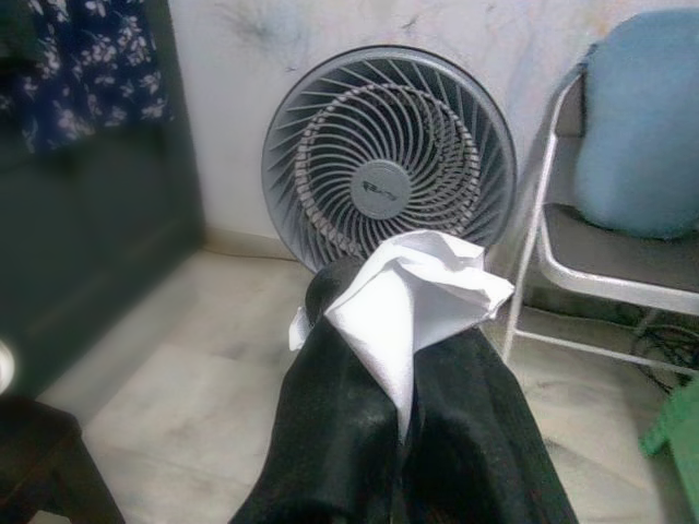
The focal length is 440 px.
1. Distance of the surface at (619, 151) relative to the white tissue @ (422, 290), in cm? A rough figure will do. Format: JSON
{"value_cm": 100}
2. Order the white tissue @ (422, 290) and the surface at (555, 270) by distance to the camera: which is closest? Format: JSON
{"value": "white tissue @ (422, 290)"}
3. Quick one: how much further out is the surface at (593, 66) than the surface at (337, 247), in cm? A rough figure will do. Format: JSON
{"value_cm": 41}
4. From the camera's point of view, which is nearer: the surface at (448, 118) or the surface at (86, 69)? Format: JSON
{"value": "surface at (448, 118)"}
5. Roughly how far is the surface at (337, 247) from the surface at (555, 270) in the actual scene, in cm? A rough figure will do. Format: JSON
{"value_cm": 50}
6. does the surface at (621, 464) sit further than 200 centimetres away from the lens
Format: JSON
{"value": false}
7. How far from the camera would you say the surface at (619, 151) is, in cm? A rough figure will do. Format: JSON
{"value_cm": 89}
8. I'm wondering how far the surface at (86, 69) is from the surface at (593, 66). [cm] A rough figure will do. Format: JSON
{"value_cm": 105}
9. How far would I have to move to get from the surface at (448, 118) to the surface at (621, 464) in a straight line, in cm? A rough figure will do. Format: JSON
{"value_cm": 84}
